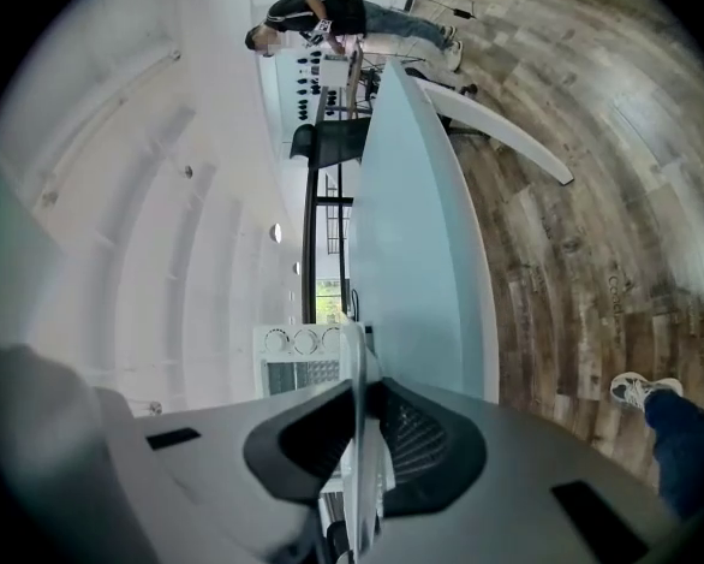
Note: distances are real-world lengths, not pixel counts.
Estimate the distance that separates pixel <511, 159> and pixel <311, 300>.
about 1305 mm

How far is pixel <210, 206> from where the picture was taken?
about 3300 mm

What's the z-distance of pixel <305, 349> from the camera?
about 375 mm

I'd like the distance from the camera to pixel <469, 411>.
about 55 mm

Quick one: how much further out is pixel <311, 300> than pixel <393, 302>?
about 761 mm

How far is pixel <338, 153> from where the picture was taken?
about 1081 mm

